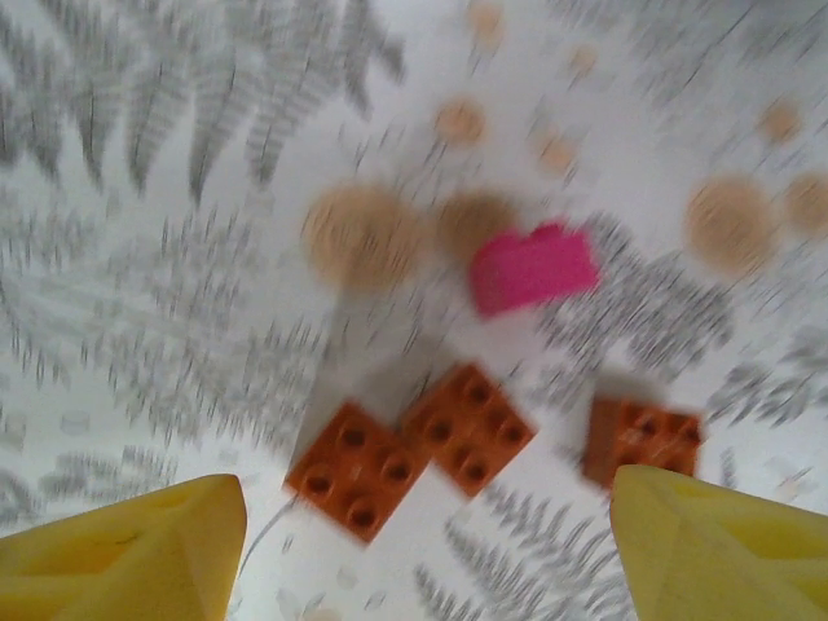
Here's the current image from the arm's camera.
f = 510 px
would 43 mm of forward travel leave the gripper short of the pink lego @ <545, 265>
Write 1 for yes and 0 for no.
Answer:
1
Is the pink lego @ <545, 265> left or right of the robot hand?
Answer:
From what I can see, right.
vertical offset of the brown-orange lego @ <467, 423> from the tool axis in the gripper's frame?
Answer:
Move 2.6 cm down.
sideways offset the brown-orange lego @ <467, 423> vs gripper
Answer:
Looks like 1.3 cm right.
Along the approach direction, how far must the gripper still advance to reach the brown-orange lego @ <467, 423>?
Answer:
5.4 cm or so.
